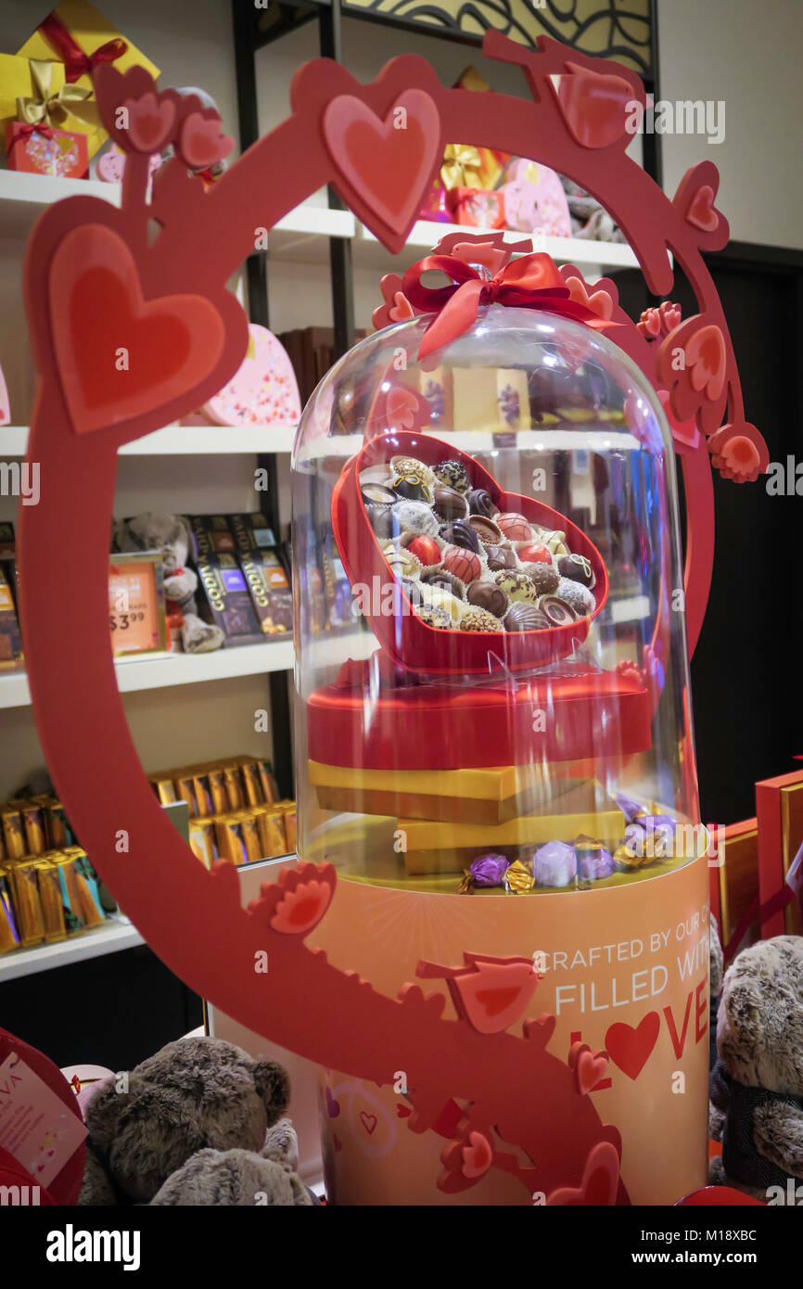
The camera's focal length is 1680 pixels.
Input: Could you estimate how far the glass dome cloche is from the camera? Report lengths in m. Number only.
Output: 1.4
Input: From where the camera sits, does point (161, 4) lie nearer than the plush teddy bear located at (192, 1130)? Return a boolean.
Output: False
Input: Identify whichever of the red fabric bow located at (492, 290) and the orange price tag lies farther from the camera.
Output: orange price tag
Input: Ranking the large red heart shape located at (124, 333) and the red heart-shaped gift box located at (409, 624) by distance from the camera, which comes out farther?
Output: red heart-shaped gift box
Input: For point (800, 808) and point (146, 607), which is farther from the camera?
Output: point (146, 607)
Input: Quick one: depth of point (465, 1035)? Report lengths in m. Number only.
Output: 1.3
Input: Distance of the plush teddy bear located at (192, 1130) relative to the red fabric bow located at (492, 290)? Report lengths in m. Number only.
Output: 0.7
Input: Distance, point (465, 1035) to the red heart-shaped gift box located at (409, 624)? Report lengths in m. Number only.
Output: 0.3
